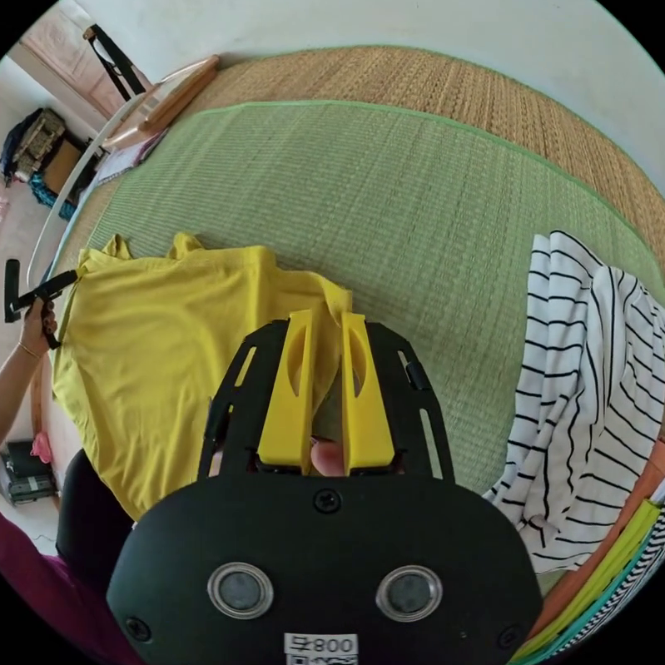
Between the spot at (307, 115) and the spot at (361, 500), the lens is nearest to the spot at (361, 500).
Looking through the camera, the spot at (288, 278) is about 22.6cm away.
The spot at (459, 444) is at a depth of 18.2cm.
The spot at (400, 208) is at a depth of 22.2cm.
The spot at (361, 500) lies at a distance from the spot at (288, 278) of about 20.9cm.
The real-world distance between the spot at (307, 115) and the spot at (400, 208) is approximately 23.4cm.
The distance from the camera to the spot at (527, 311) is 17.8cm.
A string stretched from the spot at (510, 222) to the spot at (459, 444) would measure 23.5cm.
